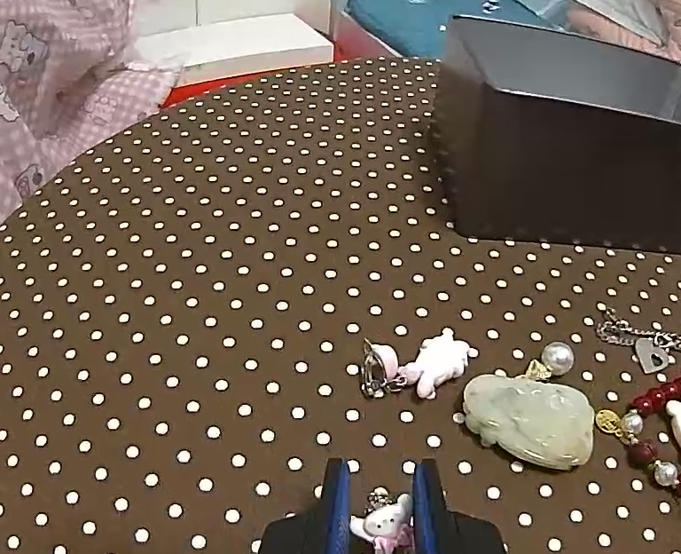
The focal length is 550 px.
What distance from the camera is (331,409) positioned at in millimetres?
161

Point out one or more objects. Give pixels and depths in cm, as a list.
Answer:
- polka-dot tabletop (168, 265): 20.5 cm
- small white-and-pink bunny charm (384, 526): 11.4 cm

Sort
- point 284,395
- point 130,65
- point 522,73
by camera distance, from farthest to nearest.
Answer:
point 130,65 > point 522,73 > point 284,395

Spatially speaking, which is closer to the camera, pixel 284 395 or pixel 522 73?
pixel 284 395

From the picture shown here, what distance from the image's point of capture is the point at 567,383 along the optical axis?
0.563 ft

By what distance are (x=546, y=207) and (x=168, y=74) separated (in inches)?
42.32

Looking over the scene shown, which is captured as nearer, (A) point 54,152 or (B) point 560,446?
(B) point 560,446

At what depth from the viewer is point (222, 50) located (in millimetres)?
1179

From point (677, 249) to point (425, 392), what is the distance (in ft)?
0.523

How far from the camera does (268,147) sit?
0.878 feet

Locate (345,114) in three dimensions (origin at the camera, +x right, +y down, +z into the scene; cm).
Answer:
(0.2, -9.1, 29.6)

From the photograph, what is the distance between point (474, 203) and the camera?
0.213m

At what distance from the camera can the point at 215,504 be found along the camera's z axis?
0.137 meters

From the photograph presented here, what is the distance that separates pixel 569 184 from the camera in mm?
204

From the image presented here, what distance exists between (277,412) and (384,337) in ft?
0.149

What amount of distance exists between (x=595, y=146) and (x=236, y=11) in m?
1.391

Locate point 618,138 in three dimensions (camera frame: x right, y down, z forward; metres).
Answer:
(0.106, -0.056, 0.187)

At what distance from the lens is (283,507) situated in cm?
13.8
